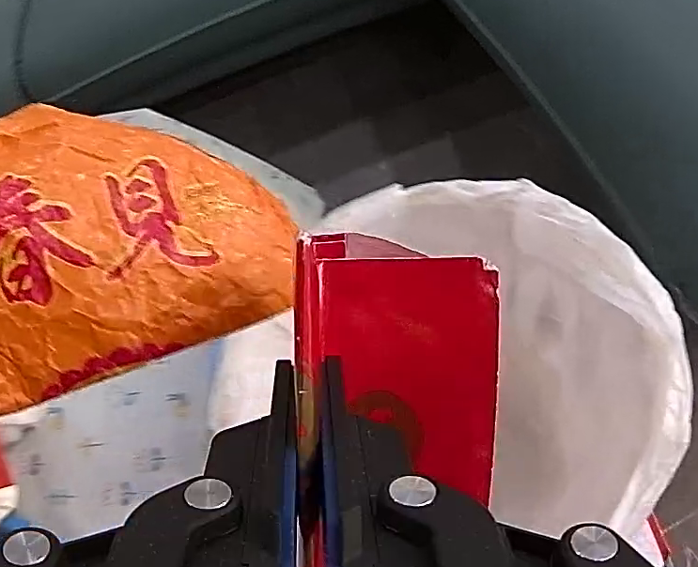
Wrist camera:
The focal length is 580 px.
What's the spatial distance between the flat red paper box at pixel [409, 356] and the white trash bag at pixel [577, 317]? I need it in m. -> The distance from the flat red paper box at pixel [409, 356] to the white trash bag at pixel [577, 317] is 0.260 meters.
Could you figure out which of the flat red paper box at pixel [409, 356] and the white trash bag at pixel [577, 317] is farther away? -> Between the white trash bag at pixel [577, 317] and the flat red paper box at pixel [409, 356], the one that lies farther from the camera is the white trash bag.
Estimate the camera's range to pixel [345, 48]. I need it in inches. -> Seen from the camera, pixel [345, 48] lies at a depth of 45.8 inches.
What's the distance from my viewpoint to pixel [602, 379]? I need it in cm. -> The estimated depth of pixel [602, 379] from the camera is 34.9 centimeters.
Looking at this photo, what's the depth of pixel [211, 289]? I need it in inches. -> From where the picture was taken, pixel [211, 289] is about 5.7 inches away.
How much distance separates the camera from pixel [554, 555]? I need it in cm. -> The camera sees pixel [554, 555] at a depth of 7.4 centimeters.
